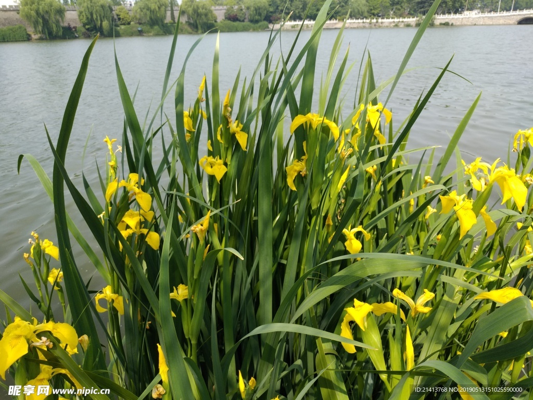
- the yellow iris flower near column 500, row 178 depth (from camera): 25 in
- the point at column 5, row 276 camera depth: 29 in
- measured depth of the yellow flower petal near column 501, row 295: 25 in
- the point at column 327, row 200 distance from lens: 26 in
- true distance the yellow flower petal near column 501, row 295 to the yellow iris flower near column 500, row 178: 6 in
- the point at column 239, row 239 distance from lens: 26 in
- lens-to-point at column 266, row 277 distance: 26 in
